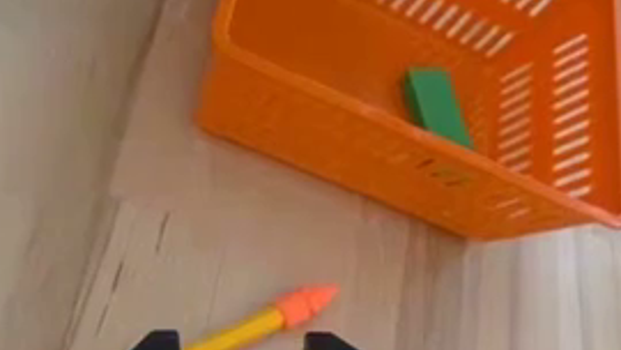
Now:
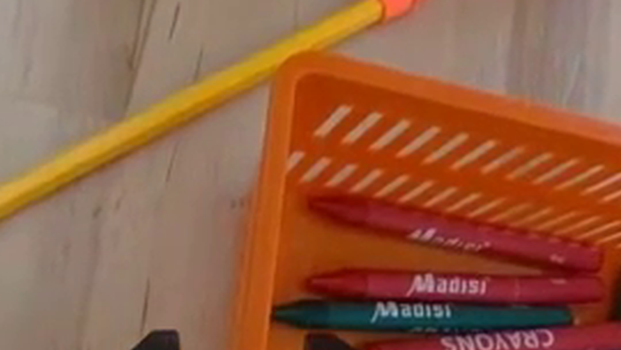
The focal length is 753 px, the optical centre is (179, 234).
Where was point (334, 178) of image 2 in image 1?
out of view
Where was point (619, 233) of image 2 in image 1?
out of view
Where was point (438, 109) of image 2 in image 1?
out of view
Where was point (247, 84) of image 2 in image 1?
out of view
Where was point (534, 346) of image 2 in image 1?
out of view
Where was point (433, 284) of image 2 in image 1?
out of view
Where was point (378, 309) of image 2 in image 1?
out of view
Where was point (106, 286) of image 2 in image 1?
out of view
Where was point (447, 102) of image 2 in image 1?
out of view
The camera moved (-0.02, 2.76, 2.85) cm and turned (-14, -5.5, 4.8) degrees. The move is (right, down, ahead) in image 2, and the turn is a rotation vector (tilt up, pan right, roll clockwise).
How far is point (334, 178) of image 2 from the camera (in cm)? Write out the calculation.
Same point in image 1: out of view, so can't triangulate
Depth ~ 19.1 cm
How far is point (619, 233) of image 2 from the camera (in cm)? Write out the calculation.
Same point in image 1: out of view, so can't triangulate
Depth ~ 20.5 cm
